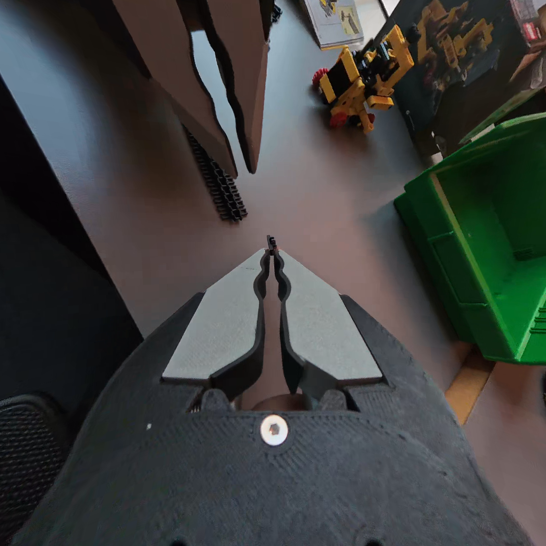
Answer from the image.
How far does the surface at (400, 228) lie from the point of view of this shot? 265 millimetres from the camera.
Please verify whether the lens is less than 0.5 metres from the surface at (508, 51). yes
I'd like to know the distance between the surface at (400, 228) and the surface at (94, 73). It comes to 297 millimetres.
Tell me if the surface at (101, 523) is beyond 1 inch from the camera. yes
